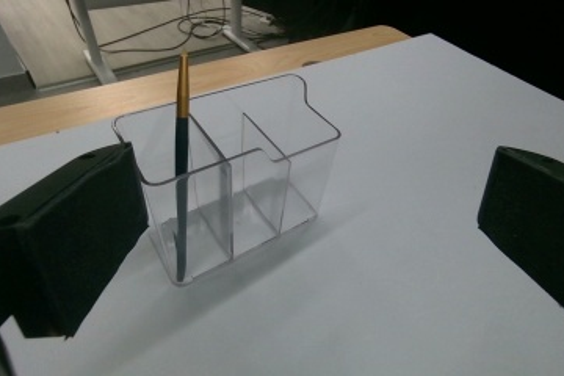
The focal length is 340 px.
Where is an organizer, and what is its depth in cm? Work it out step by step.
Position in the image: (263, 140)
Edge pixels: (213, 93), (264, 243)
Apparent span = √((264 − 213)² + (243 − 93)²) = 158 px
Actual span ≈ 11.2 cm
Distance = focal length × actual span ÷ apparent span = 340 × 11.2 ÷ 158 = 24.1 cm
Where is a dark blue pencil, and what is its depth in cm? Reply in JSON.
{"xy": [184, 74], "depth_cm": 19.8}
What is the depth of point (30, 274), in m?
0.055
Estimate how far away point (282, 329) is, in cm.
21.9
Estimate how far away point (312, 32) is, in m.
1.855
